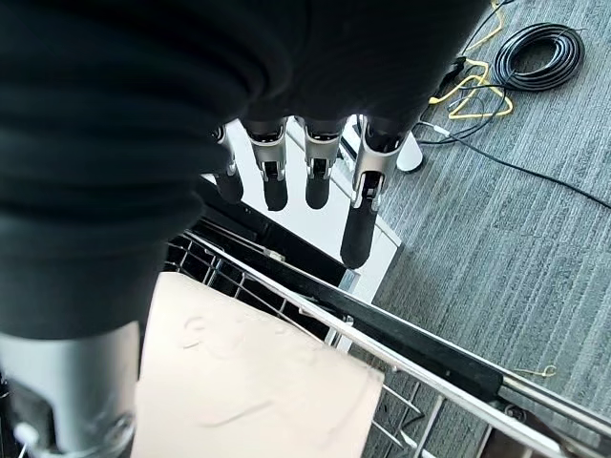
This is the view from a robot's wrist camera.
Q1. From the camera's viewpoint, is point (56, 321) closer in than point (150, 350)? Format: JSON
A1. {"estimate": true}

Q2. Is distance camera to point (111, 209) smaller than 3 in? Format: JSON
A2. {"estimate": true}

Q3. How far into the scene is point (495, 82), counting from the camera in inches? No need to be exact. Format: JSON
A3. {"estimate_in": 30}

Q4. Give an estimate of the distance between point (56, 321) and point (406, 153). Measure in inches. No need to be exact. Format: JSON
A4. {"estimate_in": 32}

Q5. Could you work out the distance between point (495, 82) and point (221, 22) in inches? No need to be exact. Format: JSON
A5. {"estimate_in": 38}

